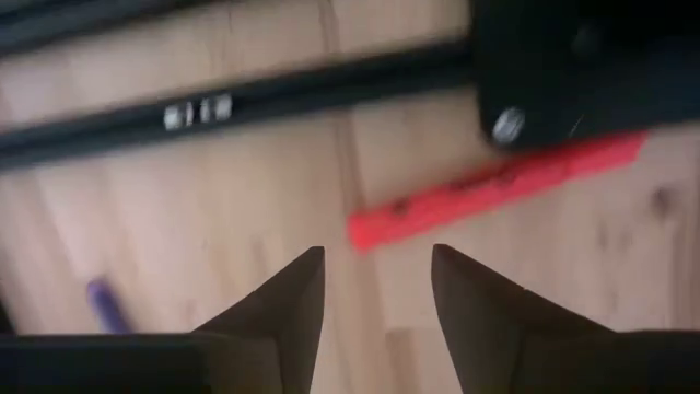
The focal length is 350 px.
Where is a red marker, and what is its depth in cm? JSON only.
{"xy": [493, 192], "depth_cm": 15.0}
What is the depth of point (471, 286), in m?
0.078
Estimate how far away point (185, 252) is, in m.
0.207
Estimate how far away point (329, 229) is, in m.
0.185
